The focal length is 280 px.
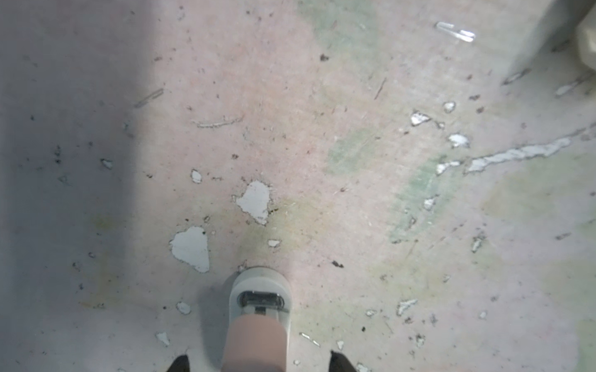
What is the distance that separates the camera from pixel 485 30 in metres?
0.097

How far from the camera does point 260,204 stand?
4.28 inches

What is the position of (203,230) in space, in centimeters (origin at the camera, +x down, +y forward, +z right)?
(1.8, 11.0, -4.0)

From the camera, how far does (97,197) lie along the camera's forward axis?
0.102 meters

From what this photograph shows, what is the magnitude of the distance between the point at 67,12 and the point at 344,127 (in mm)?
97

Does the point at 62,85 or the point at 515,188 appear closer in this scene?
the point at 62,85

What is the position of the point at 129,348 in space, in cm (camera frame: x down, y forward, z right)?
(7.7, 12.7, -8.6)

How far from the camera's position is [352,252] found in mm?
119

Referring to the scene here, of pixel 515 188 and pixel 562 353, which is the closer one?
pixel 515 188

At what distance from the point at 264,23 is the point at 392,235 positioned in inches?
3.40

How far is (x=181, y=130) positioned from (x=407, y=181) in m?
0.085

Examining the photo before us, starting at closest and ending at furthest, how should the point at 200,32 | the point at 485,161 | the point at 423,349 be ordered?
1. the point at 200,32
2. the point at 485,161
3. the point at 423,349

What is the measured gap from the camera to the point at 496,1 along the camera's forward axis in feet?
0.312

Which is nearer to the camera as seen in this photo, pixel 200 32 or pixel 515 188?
pixel 200 32

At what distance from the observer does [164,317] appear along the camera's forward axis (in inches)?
4.83

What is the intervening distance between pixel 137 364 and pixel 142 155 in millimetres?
106

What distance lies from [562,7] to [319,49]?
0.070 metres

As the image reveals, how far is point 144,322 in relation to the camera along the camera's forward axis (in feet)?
0.403

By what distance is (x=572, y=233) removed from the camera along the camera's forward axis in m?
0.123

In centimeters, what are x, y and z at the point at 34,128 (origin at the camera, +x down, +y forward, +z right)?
(-2.0, 9.2, -9.7)

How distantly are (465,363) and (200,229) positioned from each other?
0.141 m

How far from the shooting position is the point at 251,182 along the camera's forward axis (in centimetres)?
10.6

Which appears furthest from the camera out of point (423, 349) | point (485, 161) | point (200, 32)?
point (423, 349)
